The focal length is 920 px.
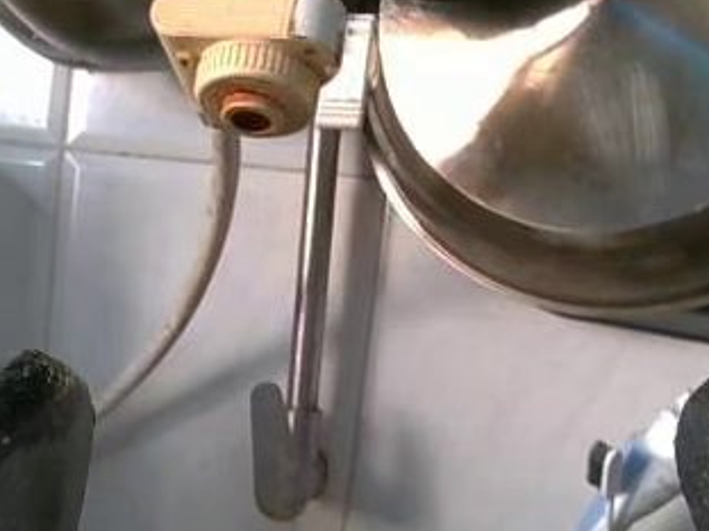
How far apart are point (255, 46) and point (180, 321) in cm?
19.4

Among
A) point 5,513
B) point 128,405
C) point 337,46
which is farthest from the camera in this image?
point 128,405

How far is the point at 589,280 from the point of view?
0.437 m

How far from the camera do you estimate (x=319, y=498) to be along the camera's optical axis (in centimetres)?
50.6

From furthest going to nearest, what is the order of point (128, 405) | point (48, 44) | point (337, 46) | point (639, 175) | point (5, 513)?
point (128, 405), point (48, 44), point (639, 175), point (337, 46), point (5, 513)

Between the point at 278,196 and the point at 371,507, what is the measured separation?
0.181 metres

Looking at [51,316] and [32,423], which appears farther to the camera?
[51,316]

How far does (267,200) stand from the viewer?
51.6cm

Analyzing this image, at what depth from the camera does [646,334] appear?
484mm

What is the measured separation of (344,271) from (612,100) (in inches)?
6.62

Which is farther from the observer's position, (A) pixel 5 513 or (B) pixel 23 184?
(B) pixel 23 184

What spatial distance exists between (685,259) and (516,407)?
0.124 meters

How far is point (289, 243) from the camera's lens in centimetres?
51.1

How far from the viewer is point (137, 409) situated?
523mm

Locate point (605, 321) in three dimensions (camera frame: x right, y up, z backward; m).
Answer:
(0.129, -0.030, -0.480)

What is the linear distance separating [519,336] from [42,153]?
29.5cm

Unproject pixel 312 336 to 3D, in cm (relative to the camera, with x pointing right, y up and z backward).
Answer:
(-2.2, -3.8, -47.9)

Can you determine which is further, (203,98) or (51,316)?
(51,316)

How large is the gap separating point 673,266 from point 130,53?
0.275 m

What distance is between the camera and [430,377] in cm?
50.0

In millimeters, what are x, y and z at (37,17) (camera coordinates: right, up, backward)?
(-149, 116, -435)

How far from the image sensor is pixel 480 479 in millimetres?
495

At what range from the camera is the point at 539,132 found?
42.5 cm
